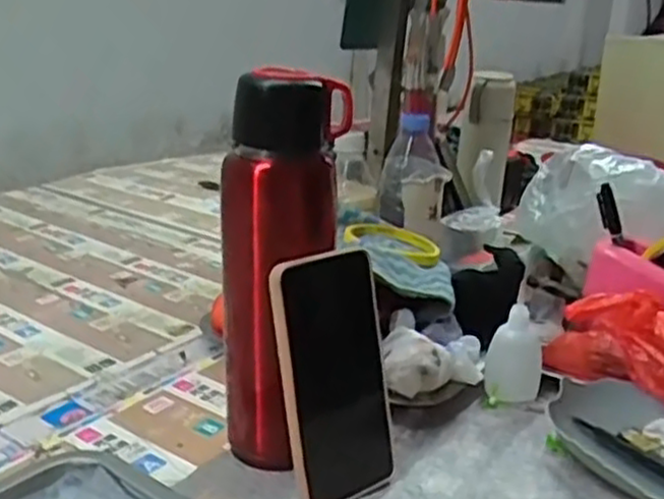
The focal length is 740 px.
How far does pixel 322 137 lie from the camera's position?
48.1 cm

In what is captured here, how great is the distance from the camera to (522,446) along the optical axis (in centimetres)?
54.9

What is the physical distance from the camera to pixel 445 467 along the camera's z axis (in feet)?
1.72

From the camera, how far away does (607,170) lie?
0.67 m

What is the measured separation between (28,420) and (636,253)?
21.04 inches

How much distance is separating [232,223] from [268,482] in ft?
0.58

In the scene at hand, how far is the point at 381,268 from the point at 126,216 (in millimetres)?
560

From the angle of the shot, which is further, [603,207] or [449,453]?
[603,207]

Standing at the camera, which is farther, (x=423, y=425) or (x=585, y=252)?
(x=585, y=252)

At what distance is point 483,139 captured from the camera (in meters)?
1.05

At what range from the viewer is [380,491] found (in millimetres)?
500

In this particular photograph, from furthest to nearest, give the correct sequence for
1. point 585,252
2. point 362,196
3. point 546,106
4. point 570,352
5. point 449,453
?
point 546,106 > point 362,196 > point 585,252 > point 570,352 > point 449,453

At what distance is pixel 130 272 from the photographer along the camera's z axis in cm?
87.3

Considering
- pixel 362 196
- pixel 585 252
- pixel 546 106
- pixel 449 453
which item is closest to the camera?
pixel 449 453

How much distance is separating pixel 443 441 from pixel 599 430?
116 mm

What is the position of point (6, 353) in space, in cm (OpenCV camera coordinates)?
(-29.3, 9.4, 67.4)

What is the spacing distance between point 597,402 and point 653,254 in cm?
16.1

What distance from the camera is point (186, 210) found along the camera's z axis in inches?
42.87

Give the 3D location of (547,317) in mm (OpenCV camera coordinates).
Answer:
(204, 64, 700)

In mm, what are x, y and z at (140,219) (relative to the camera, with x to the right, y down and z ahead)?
(-270, -42, 1052)

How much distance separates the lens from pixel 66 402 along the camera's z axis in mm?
595

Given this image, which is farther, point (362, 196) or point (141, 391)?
point (362, 196)

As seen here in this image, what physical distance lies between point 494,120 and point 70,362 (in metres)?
0.62
